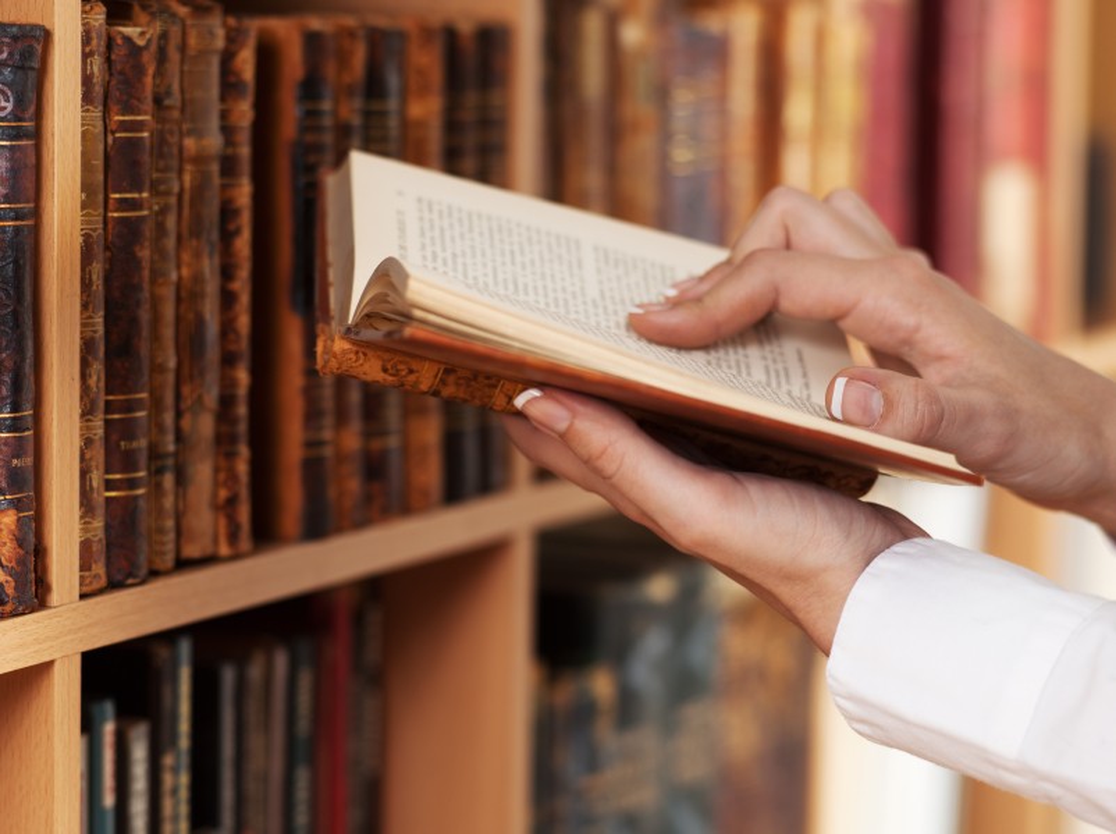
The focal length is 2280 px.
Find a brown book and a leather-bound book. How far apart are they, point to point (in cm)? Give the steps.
Brown book: pixel (575, 326), depth ≈ 71.0 cm
Leather-bound book: pixel (125, 293), depth ≈ 75.0 cm
Gap in the image plane ≈ 14.8 cm
Depth gap = 75.0 - 71.0 = 4.0 cm
Distance = sqrt(gap in the image plane^2 + depth gap^2) = sqrt(14.8^2 + 4.0^2) = 15.3 cm
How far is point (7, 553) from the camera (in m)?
0.718
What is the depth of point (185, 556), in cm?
79.9
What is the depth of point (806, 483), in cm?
76.9
